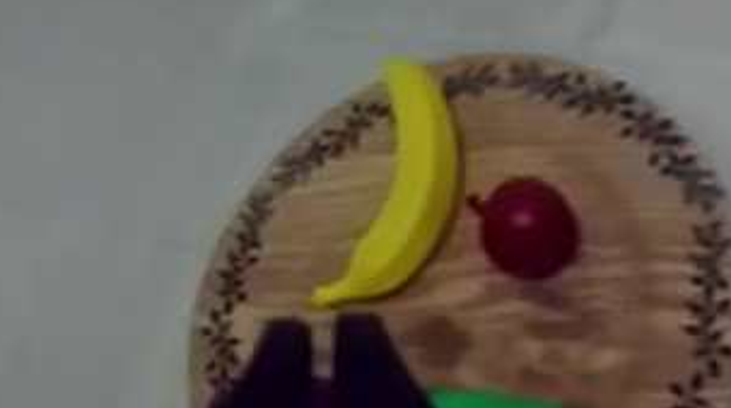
I'm trying to figure out how much farther back the point at 112,76 is than the point at 428,39. Any idea? I need it in meters. Round it. -> 0.12 m.
Which one is less deep in the scene, the point at 138,346 or the point at 553,218? -> The point at 553,218.
Compared with the point at 560,136, is the point at 268,148 closer to the camera? Reply YES or NO. -> NO.
In this picture, how far from the camera is the point at 182,153? I need it in meters. Round it. -> 0.62 m.
